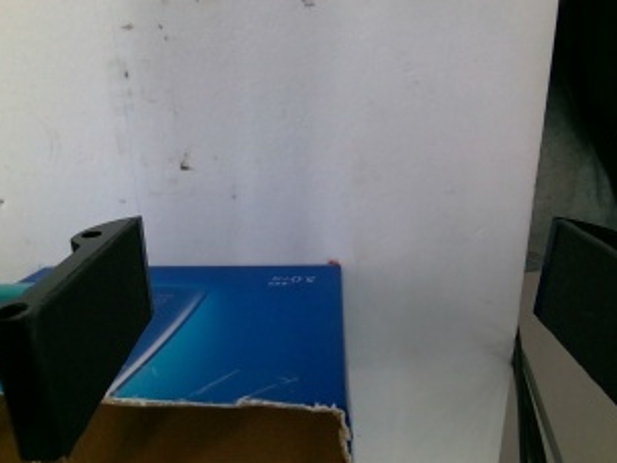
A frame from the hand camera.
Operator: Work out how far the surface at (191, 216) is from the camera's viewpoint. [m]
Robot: Approx. 0.342 metres
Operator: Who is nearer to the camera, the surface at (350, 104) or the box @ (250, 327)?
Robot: The box @ (250, 327)
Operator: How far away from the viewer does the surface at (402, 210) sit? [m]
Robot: Approx. 0.333 metres
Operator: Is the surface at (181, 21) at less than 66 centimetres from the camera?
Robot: Yes
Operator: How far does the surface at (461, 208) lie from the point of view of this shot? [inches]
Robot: Approx. 13.0 inches
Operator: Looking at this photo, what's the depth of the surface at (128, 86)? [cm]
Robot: Approx. 31.5 centimetres
